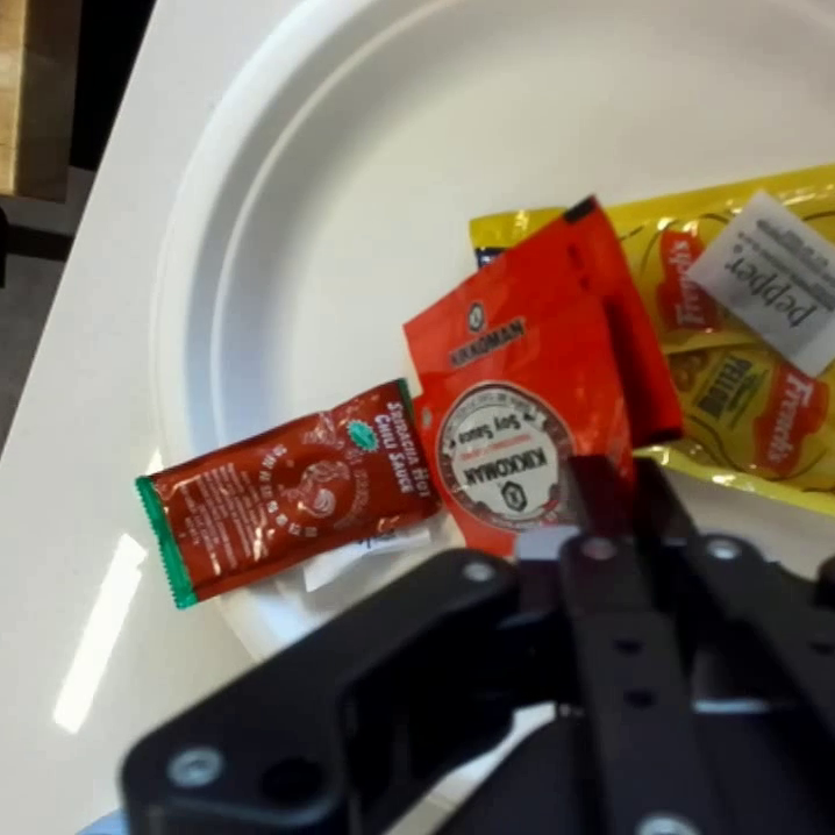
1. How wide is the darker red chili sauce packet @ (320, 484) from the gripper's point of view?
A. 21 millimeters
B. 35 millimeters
B
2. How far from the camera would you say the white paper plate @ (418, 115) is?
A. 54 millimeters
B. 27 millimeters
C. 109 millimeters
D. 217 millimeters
D
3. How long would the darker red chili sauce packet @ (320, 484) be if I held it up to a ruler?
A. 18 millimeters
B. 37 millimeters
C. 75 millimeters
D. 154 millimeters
C
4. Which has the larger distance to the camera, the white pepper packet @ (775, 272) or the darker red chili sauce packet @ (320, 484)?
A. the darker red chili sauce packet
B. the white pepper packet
A
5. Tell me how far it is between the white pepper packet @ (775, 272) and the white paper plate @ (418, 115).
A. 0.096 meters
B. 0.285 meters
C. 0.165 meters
A
